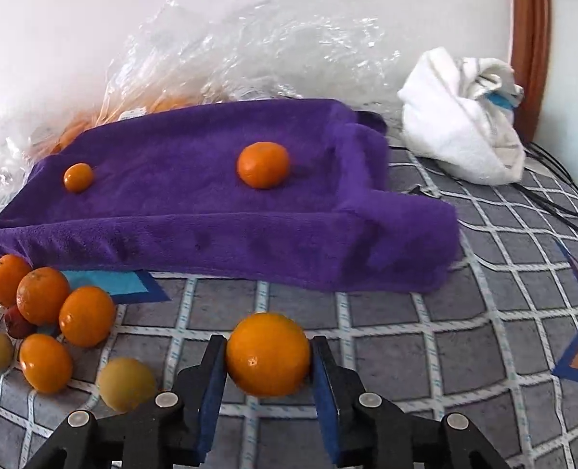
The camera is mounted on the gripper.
- How far into the scene is the point at column 228, row 408, counting from the camera?
- 11.1 cm
- Tell me: the point at column 393, row 215 or the point at column 238, row 277, which is nearer the camera?
- the point at column 393, row 215
- please estimate depth for the point at column 343, row 437
- 6.2 cm
- How far is the point at column 157, row 351 located from the point at column 120, row 196?
- 16.4 cm
